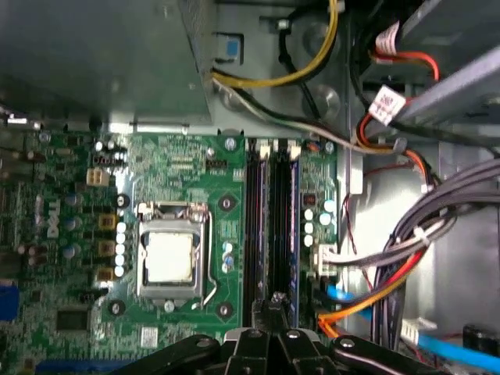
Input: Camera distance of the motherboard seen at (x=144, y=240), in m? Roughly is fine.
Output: approx. 0.22 meters
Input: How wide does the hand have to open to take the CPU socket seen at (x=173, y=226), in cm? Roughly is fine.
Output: approx. 5 centimeters
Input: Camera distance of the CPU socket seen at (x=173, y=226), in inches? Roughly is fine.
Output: approx. 9 inches
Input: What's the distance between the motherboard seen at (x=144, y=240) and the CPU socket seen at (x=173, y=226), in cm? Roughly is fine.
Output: approx. 2 centimeters
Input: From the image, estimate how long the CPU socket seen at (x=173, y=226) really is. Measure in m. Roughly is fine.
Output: approx. 0.07 meters
